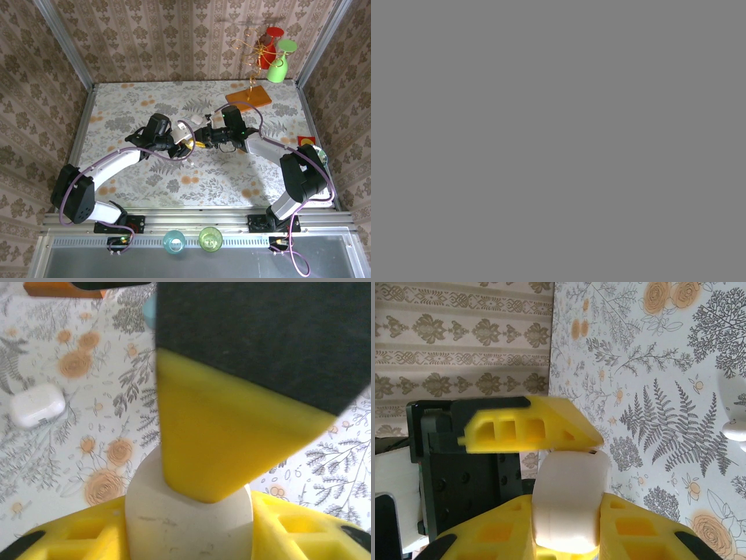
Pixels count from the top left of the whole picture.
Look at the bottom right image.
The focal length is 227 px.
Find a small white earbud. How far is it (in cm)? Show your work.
Location: (734, 431)
Endpoints: (734, 419), (734, 440)
Span in the image = 440 - 419 = 21 px
Real span ≈ 1.6 cm
Depth = focal length · real span / span in the image = 227 · 1.6 / 21 = 17.3 cm
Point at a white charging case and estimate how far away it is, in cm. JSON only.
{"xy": [569, 485], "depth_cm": 8.4}
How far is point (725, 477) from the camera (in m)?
0.19
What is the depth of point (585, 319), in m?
0.41
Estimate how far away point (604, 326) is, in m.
0.35
